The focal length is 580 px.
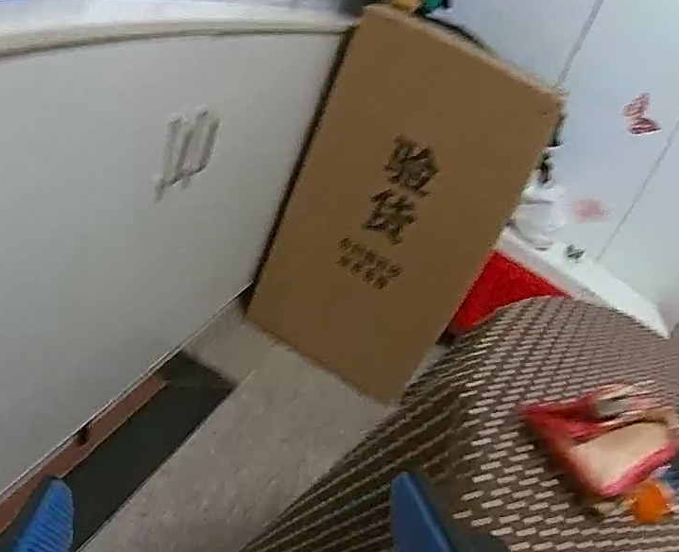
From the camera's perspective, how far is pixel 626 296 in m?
1.715

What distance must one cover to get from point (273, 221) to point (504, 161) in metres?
0.547

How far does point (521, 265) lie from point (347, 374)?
583 mm

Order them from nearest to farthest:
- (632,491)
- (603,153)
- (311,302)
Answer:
(632,491) < (311,302) < (603,153)

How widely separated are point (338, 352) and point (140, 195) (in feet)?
2.591

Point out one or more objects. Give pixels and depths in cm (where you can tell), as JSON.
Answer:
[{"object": "tall cardboard box", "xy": [404, 214], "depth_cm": 124.8}, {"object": "dotted brown tablecloth", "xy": [508, 535]}, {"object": "red wrapper", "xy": [602, 440], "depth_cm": 30.4}]

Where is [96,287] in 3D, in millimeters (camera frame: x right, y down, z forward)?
(-331, 13, 749)

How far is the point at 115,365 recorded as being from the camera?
3.076ft

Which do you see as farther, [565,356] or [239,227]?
[239,227]

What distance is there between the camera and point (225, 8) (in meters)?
0.786

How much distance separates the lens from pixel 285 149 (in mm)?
1183

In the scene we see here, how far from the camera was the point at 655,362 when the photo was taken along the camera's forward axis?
0.519 m

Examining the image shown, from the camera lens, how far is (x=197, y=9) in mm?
707

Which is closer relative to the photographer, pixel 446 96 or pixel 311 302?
pixel 446 96

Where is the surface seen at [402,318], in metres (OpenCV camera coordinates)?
(0.147, 0.095, 1.343)

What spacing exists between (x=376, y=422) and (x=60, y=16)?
3.697 ft

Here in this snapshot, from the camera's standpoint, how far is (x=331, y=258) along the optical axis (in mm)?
1339

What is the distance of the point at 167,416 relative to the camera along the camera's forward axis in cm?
111.8
